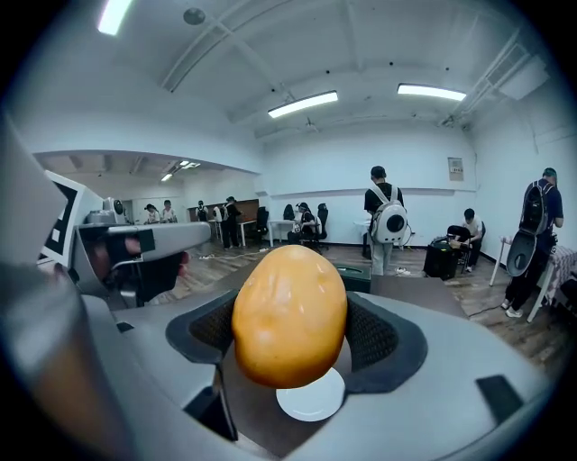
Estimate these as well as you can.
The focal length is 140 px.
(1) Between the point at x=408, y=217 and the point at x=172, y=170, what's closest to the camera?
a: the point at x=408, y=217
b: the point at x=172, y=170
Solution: a
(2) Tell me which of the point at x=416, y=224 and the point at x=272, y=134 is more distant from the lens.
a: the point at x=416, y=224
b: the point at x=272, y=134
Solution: b
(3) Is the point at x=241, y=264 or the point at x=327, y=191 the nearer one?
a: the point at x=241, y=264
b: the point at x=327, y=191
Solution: a
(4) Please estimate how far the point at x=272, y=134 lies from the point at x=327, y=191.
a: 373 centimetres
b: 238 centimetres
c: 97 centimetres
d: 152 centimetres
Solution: b
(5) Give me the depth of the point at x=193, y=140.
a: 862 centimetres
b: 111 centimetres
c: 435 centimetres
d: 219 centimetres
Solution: d
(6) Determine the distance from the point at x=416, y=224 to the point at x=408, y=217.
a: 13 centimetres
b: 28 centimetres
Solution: b
